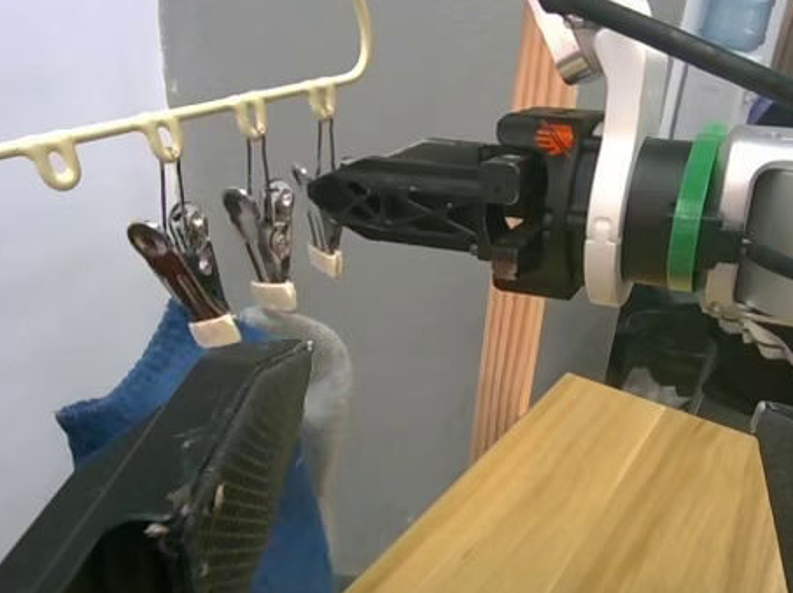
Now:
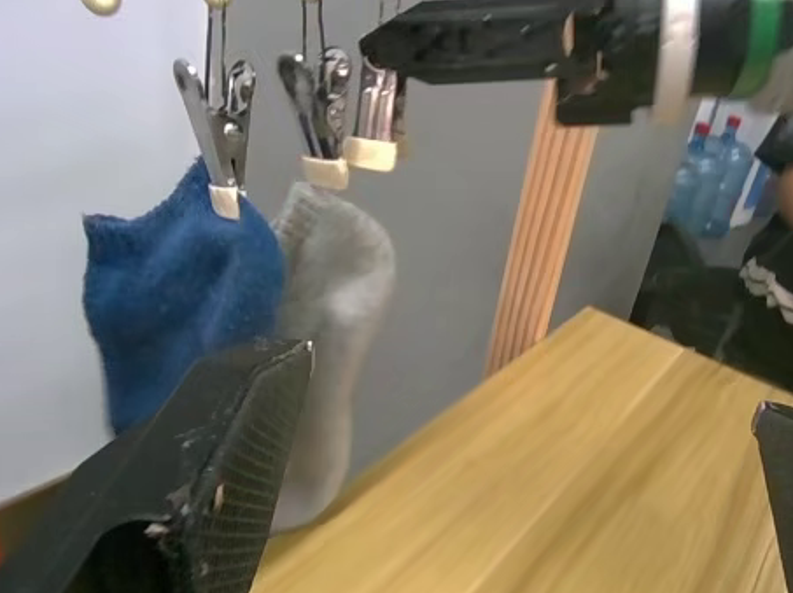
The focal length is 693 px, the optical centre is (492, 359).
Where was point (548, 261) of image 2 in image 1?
[524, 339]
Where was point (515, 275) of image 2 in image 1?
[492, 355]
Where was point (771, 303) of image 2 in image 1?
[747, 339]
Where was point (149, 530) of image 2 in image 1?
on the gripper
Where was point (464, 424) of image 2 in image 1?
[457, 511]
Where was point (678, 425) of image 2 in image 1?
[669, 489]
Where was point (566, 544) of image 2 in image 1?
out of view
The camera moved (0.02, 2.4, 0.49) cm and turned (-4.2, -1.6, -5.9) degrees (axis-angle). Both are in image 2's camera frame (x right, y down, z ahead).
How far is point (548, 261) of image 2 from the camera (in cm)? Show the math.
Match in image 1: (524, 339)
Lens distortion: small
Without the rotation = (524, 339) rotated by (4.2, 1.6, 5.9) degrees = (548, 292)
Disparity in y = 292 - 261 = 31 px
Pixels from centre = 292 - 359 = -67 px
Depth = (focal length * move down - pixels from centre * move ahead) / disparity = (693 * 2.4 - (-67) * 0.49) / 31 = (1663.2 - (-32.83)) / 31 = 1696.03 / 31 = 54.7 cm
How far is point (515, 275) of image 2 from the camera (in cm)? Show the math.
Match in image 1: (492, 355)
Lens distortion: small
Without the rotation = (492, 355) rotated by (4.2, 1.6, 5.9) degrees = (514, 305)
Disparity in y = 305 - 275 = 30 px
Pixels from centre = 305 - 359 = -54 px
Depth = (focal length * move down - pixels from centre * move ahead) / disparity = (693 * 2.4 - (-54) * 0.49) / 30 = (1663.2 - (-26.46)) / 30 = 1689.66 / 30 = 56.3 cm
